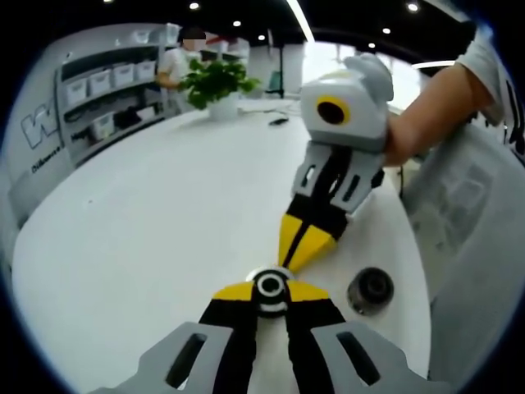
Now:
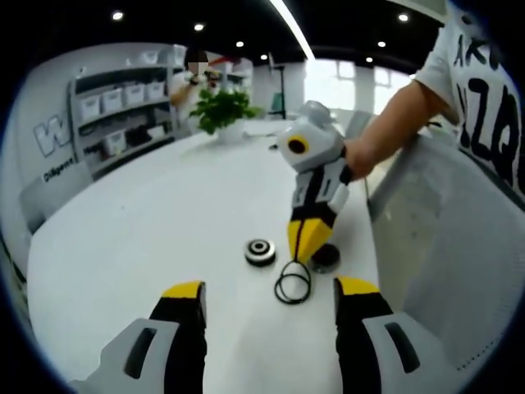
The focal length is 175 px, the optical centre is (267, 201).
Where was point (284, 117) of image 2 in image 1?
[282, 97]
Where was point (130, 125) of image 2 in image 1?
[118, 108]
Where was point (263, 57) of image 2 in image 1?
[261, 37]
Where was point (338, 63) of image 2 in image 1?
[338, 47]
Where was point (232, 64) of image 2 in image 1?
[228, 43]
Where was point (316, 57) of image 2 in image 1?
[316, 40]
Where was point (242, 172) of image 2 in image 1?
[237, 152]
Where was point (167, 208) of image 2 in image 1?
[138, 202]
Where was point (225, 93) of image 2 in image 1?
[218, 65]
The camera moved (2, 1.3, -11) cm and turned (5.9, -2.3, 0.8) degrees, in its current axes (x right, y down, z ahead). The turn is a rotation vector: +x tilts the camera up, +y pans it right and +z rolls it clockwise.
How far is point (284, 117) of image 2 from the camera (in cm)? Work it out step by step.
Match in image 1: (282, 97)
Lens distortion: too large to triangulate
Depth by eye ~ 204.3 cm
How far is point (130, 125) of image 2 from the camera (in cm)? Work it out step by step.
Match in image 1: (118, 108)
Lens distortion: too large to triangulate
Depth by eye ~ 174.8 cm
